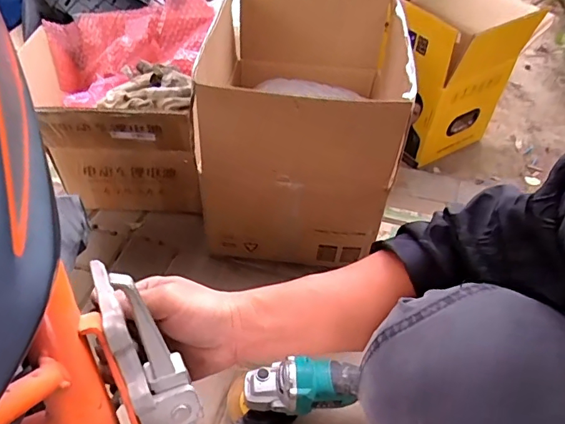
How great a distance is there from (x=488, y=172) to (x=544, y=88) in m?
0.56

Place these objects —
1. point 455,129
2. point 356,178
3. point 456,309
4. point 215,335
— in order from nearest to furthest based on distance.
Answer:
1. point 456,309
2. point 215,335
3. point 356,178
4. point 455,129

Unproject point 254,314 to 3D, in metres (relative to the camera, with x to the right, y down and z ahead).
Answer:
(-0.022, 0.079, 0.358)

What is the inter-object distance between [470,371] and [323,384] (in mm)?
387

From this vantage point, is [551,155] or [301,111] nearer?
[301,111]

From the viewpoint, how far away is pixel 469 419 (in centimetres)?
24.3

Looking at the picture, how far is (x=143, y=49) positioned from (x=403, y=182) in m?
0.62

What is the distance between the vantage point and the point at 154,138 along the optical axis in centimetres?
81.1

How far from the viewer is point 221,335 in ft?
1.15

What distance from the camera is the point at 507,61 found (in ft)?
3.63

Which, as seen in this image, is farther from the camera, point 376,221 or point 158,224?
point 158,224

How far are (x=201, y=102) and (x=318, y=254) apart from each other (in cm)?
34.1

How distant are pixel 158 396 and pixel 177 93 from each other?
2.058 feet

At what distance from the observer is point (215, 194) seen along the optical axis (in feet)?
2.51

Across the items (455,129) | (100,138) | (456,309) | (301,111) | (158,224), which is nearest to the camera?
(456,309)

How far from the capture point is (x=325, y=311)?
1.213ft

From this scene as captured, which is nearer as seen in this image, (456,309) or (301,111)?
(456,309)

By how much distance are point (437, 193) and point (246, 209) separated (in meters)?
0.48

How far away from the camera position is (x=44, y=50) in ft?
3.06

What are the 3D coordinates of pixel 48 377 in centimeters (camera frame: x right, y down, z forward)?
(-12.6, 8.9, 24.3)

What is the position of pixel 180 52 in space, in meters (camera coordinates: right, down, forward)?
(-0.196, -0.303, 0.925)

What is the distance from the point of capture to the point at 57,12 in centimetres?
109.9

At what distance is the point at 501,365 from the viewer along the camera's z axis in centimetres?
24.7
